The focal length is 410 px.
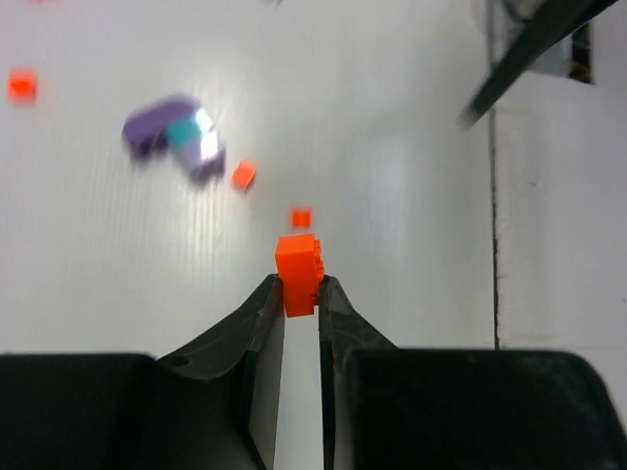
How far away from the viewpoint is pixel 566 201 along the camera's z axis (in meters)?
0.423

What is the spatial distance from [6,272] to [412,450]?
1.199ft

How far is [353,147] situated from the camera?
0.380m

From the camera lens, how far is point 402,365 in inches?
1.31

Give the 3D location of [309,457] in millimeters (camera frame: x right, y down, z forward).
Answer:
(-4, 185, 337)

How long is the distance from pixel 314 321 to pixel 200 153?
16.6 cm

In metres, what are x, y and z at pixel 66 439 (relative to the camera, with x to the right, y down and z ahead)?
(-0.018, 0.015, 0.030)

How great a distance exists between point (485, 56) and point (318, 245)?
15.15 inches

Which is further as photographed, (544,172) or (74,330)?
(544,172)

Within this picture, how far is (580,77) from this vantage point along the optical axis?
449 mm

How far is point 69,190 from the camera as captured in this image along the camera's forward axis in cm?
32.3

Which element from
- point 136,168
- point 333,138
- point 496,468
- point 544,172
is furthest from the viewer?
point 544,172

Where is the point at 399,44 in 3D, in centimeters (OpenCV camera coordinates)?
(8.5, -18.8, 40.5)

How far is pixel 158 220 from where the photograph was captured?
335mm

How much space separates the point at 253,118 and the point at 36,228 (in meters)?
0.193

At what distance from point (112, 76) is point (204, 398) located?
0.365m

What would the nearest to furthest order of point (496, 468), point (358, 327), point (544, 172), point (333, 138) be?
1. point (496, 468)
2. point (358, 327)
3. point (333, 138)
4. point (544, 172)

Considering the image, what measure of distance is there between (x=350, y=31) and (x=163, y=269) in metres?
0.280

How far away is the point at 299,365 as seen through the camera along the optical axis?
34.5cm

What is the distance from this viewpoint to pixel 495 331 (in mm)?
390

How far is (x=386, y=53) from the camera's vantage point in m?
0.400

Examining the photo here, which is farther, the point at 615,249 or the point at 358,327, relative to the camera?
the point at 615,249

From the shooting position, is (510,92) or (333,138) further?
(510,92)
